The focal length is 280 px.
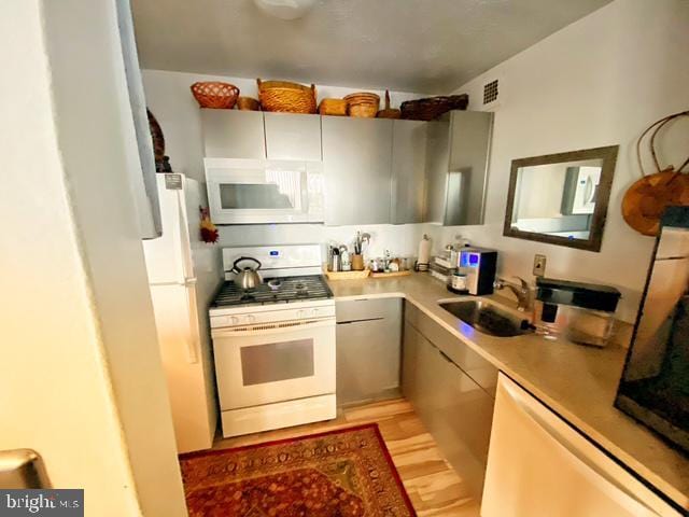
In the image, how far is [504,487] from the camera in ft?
3.62

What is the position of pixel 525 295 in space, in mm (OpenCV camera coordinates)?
(1063, 218, 1613)

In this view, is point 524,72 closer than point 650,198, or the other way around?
point 650,198

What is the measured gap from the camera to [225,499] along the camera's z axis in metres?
1.45

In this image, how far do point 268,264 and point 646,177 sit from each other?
217 cm

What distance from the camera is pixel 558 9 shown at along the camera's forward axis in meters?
1.28

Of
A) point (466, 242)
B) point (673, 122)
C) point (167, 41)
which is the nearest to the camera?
point (673, 122)

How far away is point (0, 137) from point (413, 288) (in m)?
2.00

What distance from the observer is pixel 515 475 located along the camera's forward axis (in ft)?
3.44

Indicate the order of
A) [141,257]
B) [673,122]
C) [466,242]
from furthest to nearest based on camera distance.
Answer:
[466,242] → [673,122] → [141,257]

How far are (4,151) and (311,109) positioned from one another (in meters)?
1.89

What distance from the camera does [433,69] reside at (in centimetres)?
189

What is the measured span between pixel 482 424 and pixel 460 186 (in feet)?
4.74

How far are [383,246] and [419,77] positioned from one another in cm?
133

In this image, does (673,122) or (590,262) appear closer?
(673,122)

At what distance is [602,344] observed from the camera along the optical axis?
1.22 metres

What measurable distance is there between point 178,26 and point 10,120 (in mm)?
1627

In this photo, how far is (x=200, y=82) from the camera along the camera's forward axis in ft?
5.96

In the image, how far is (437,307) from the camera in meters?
1.68

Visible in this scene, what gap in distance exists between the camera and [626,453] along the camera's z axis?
72cm

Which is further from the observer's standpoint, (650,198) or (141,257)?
(650,198)

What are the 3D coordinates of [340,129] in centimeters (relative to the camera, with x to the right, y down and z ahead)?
(-3, -91, 196)

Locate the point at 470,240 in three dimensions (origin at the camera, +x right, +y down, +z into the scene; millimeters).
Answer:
(991, -139, 2156)
